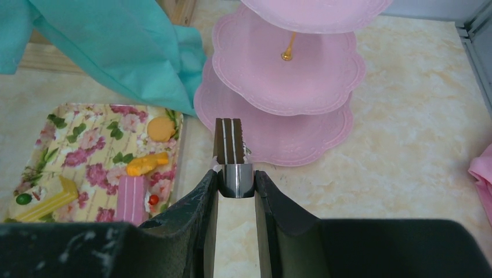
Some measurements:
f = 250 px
Q: Turned upside down by a half turn, would the image show the brown snack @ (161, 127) in its right half?
Options: no | yes
A: yes
Q: Turning the photo upside down by flipping it top to bottom, on which side would the brown snack appear, left or right?
Options: right | left
A: left
